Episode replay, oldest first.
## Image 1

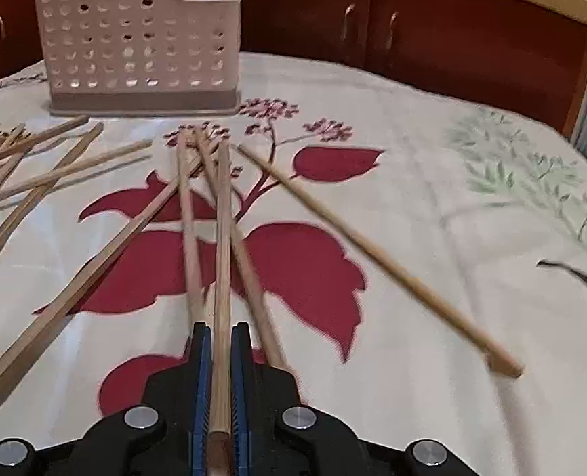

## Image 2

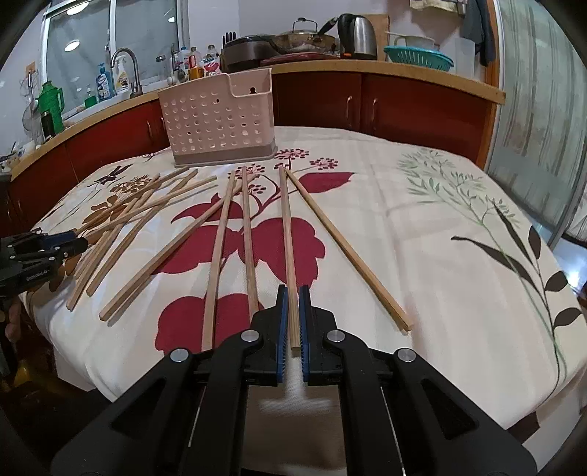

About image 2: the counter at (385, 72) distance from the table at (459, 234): 54 cm.
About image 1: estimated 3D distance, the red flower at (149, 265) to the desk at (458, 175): 25 cm.
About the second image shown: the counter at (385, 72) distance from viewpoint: 47 cm.
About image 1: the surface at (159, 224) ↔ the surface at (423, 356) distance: 16 cm.
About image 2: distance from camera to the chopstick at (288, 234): 19 cm.
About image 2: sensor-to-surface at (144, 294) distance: 15 cm.
